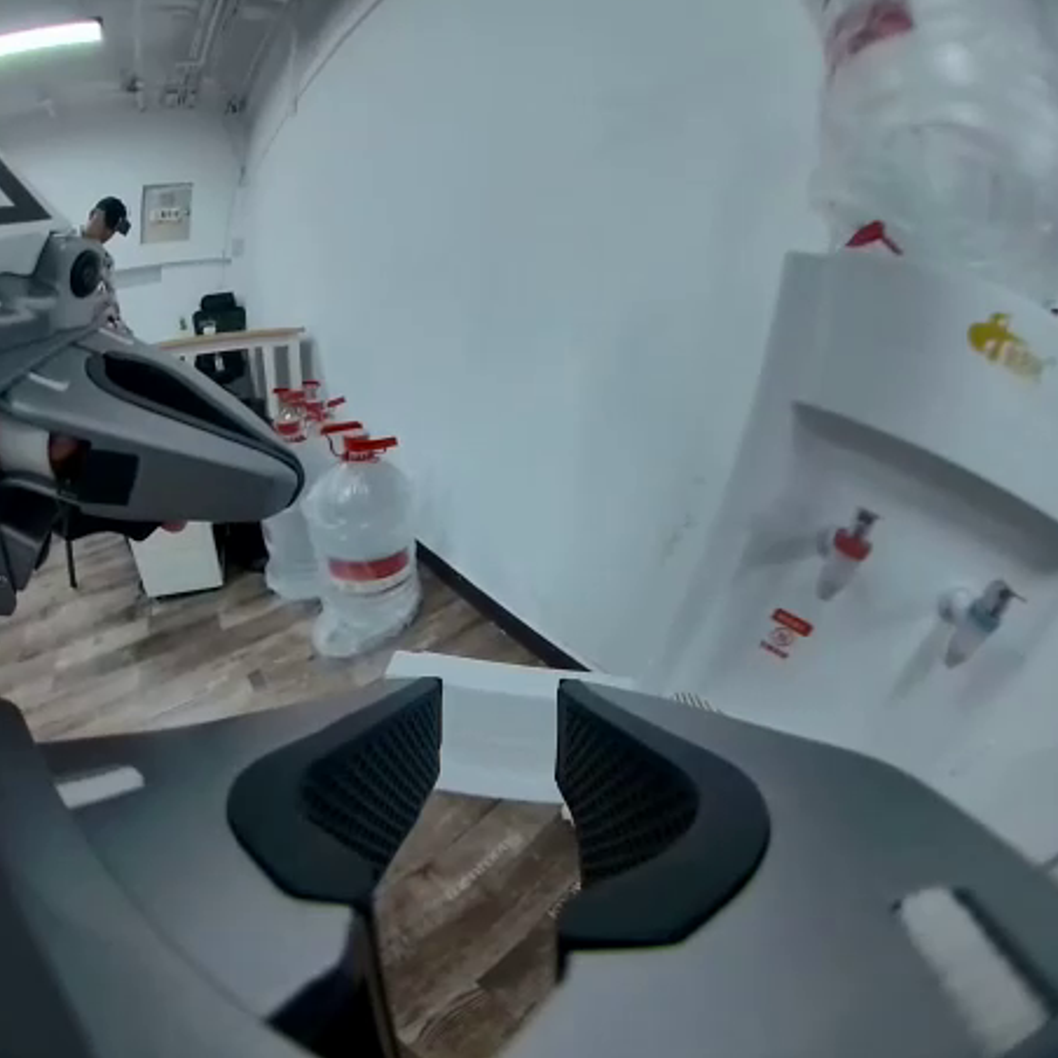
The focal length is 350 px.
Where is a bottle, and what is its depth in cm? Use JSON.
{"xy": [361, 509], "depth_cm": 71.9}
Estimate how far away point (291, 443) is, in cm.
80.2
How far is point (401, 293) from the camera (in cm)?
87.1
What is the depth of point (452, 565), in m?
1.032
